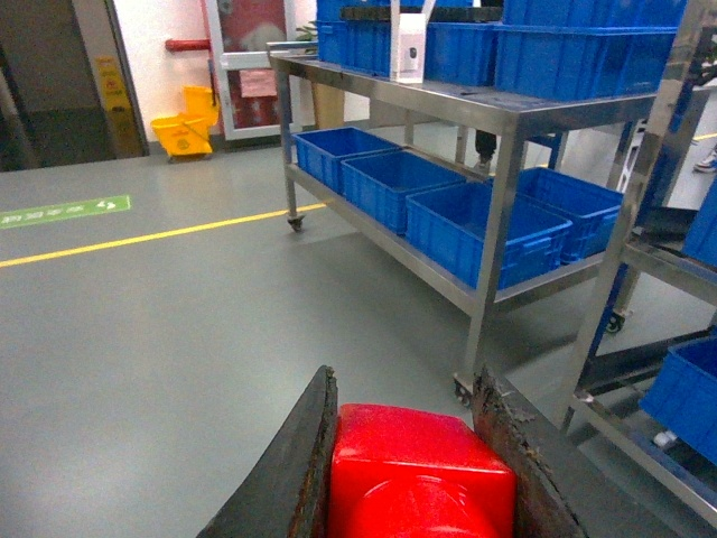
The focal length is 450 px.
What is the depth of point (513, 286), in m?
1.30
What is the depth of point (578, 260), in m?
1.45
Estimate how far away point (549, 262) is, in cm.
135.9
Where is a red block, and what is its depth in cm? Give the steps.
Location: (420, 471)
Edges: (332, 470), (511, 470)
Size in pixels = 511 - 332 = 179 px
Actual size ~ 3.0 cm
Depth = focal length * actual size / size in pixels = 450 * 3.0 / 179 = 7.5 cm
